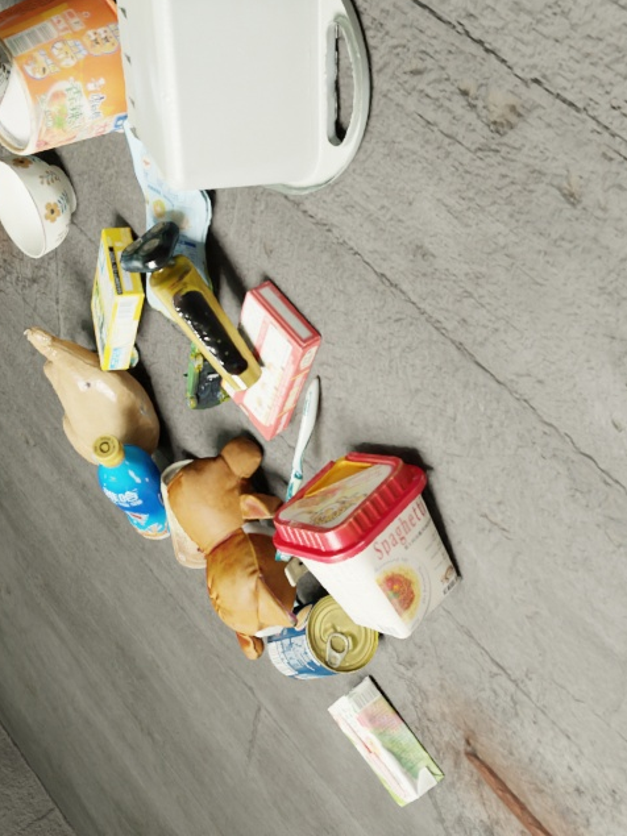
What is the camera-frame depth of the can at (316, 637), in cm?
120.1
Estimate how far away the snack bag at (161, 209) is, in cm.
111.4
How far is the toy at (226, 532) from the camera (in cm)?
120.6
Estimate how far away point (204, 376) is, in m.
1.16
